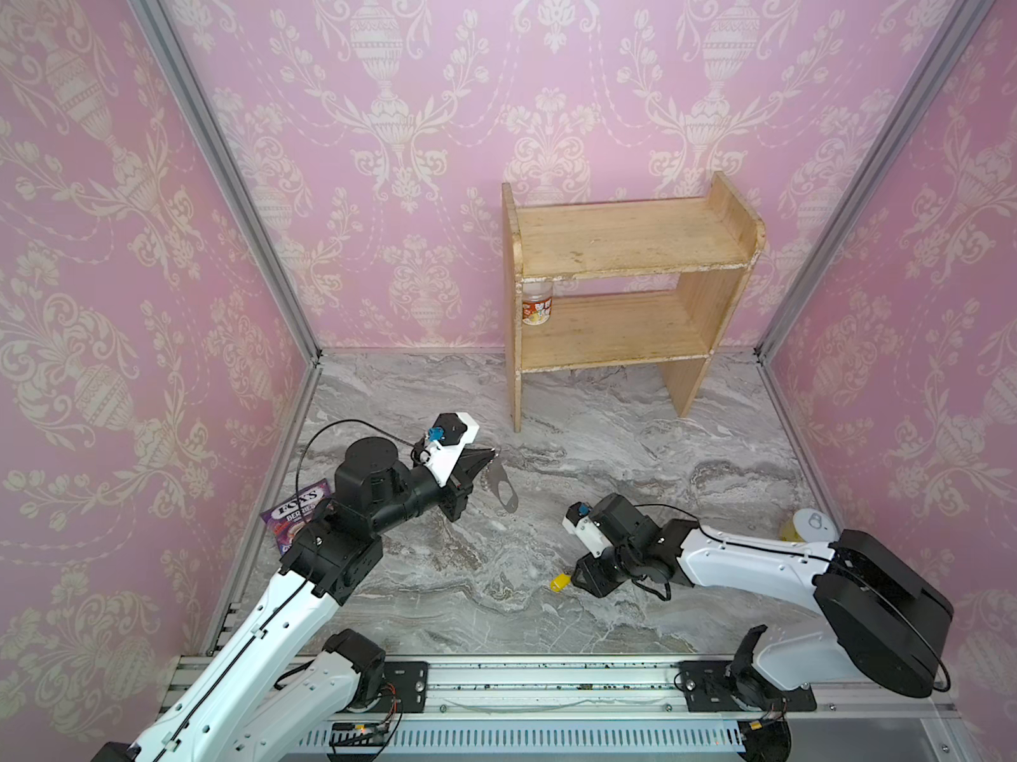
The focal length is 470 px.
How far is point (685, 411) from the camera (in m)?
1.079
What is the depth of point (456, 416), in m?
0.578
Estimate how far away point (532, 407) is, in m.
1.119
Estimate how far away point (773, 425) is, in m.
1.087
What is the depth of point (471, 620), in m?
0.817
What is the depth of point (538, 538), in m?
0.909
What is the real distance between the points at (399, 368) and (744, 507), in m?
0.852
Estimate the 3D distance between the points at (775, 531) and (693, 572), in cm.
42.5
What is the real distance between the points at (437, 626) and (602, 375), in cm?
68.7
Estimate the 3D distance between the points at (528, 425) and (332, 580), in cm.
65.3
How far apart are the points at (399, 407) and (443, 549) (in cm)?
37.5
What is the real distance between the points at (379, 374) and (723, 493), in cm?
84.2
